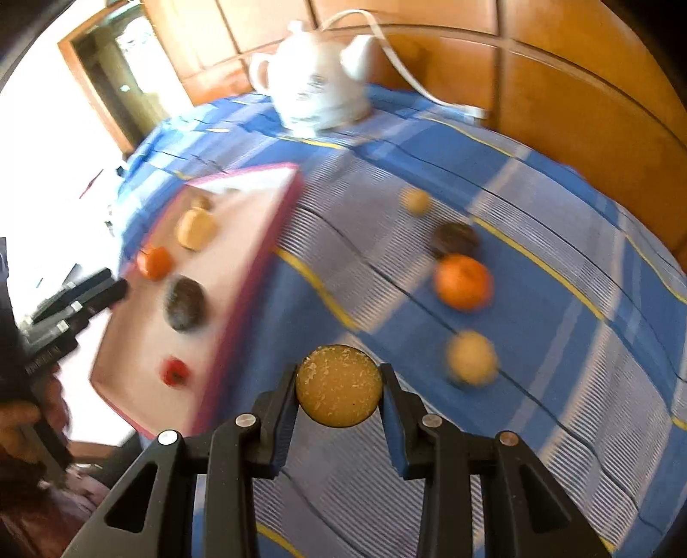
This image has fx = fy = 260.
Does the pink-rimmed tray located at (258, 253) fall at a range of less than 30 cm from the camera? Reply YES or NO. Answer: YES
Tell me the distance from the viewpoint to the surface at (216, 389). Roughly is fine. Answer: That's 17 cm.
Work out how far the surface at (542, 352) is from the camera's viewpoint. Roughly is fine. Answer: It's about 15 cm away.
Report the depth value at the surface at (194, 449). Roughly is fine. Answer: Somewhere near 7 cm.
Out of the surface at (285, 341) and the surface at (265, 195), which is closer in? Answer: The surface at (285, 341) is closest.
